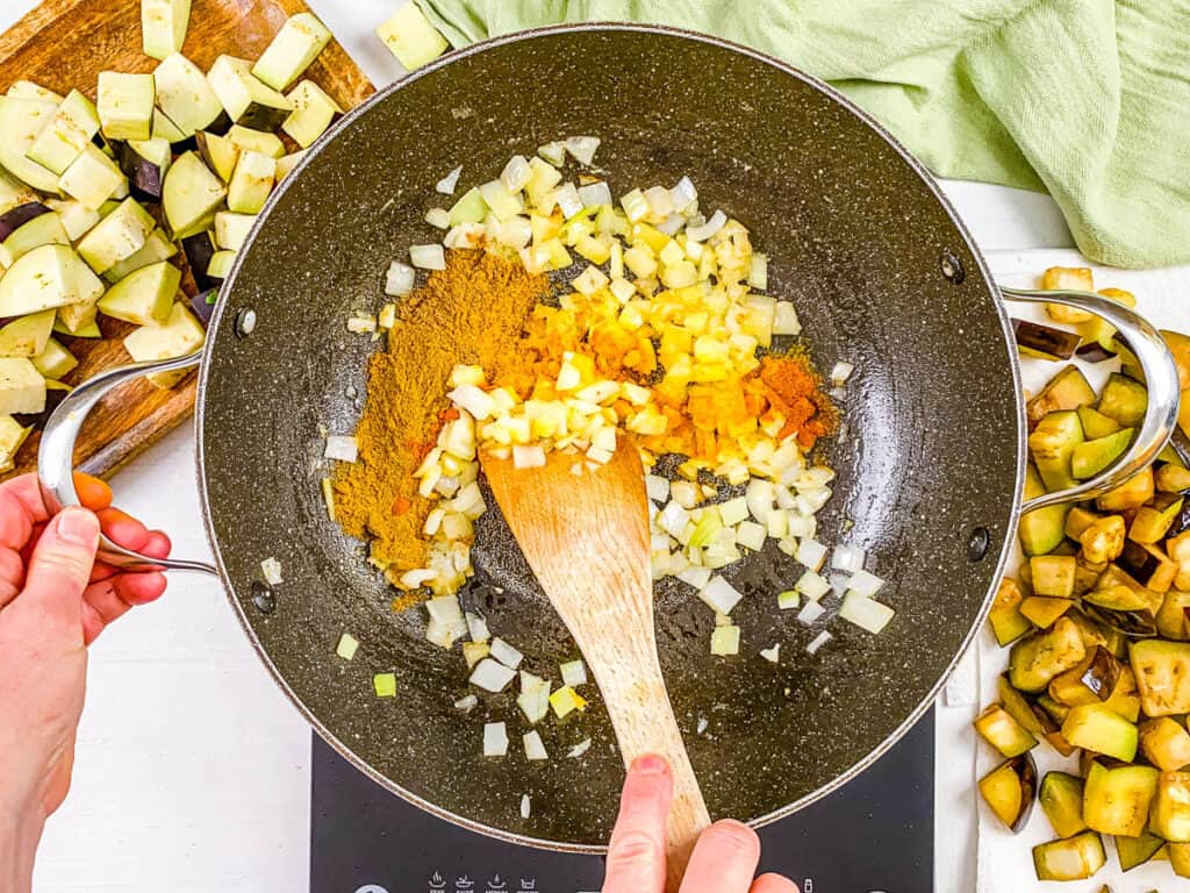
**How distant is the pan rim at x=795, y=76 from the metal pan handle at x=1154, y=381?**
16.3 cm

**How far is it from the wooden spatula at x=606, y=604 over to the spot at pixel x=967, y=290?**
17.7 cm

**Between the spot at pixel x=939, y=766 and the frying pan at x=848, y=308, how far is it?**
18.3 cm

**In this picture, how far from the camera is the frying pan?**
61.6 cm

